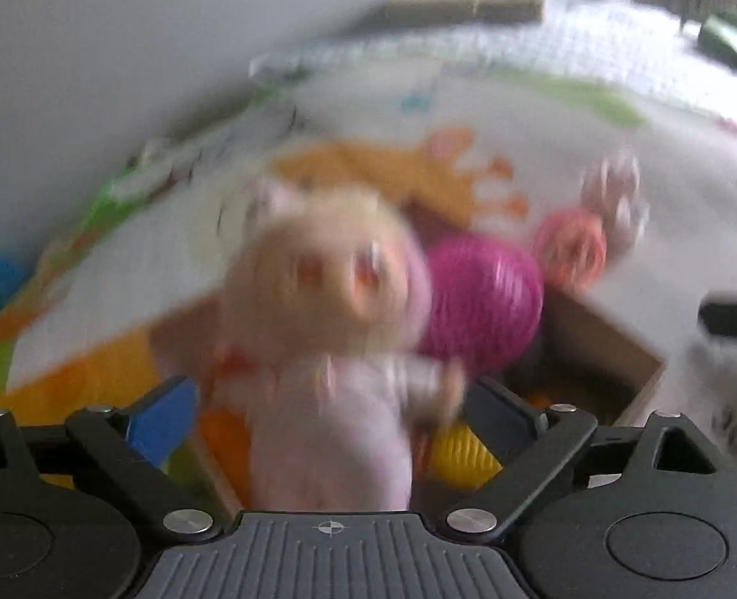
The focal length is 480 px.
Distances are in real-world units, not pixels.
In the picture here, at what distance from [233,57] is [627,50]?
0.873 m

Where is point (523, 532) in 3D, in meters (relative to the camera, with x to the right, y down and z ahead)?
(0.023, 0.034, 0.061)

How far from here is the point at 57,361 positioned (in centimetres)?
30.7

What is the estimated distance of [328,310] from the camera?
0.191 m

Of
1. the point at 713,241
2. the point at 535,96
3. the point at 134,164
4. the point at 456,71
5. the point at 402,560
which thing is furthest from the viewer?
the point at 134,164

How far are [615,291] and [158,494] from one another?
1.123 feet

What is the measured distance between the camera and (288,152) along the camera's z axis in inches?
18.44

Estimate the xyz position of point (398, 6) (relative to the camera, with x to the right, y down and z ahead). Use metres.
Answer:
(0.078, -0.652, 0.936)

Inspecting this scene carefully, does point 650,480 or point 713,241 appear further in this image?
point 713,241

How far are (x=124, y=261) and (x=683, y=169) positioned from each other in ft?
1.831

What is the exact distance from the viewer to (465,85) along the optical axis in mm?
534

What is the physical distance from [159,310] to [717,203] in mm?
520

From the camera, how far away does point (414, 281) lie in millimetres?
210

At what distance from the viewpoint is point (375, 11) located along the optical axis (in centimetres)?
104.8

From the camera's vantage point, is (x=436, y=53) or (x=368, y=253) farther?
(x=436, y=53)

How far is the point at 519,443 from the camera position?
0.106 metres

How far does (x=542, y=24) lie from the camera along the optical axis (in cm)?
97.4

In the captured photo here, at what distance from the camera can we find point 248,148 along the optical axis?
578 mm

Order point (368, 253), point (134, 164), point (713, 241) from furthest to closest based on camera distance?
point (134, 164) → point (713, 241) → point (368, 253)

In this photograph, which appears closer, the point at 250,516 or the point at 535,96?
the point at 250,516

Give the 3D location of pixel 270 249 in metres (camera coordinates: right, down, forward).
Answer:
(-0.041, -0.021, 0.198)

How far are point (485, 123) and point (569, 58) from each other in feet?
1.573

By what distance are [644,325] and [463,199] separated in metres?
0.190
